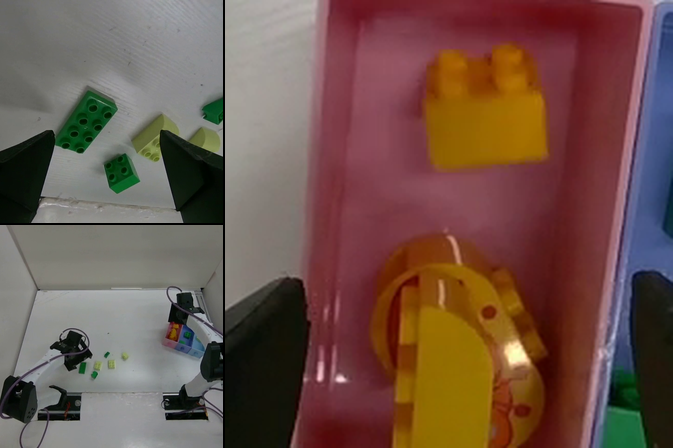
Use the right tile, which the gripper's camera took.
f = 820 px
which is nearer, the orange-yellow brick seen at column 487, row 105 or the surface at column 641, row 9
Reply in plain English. When the orange-yellow brick seen at column 487, row 105 and the surface at column 641, row 9 are compared by distance to the camera, the closer is the surface at column 641, row 9.
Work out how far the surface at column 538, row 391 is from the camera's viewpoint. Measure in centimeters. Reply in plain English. The depth of the surface at column 538, row 391 is 23.6 centimeters.
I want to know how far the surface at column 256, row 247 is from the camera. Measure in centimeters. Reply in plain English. The surface at column 256, row 247 sits 26.1 centimeters from the camera.
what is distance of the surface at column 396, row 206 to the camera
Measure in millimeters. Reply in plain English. The surface at column 396, row 206 is at a depth of 256 millimeters.
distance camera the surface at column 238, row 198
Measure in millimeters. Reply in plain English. Seen from the camera, the surface at column 238, row 198 lies at a depth of 257 millimeters.
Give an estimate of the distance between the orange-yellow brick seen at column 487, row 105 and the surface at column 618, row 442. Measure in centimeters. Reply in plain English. The actual distance between the orange-yellow brick seen at column 487, row 105 and the surface at column 618, row 442 is close to 11.2 centimeters.
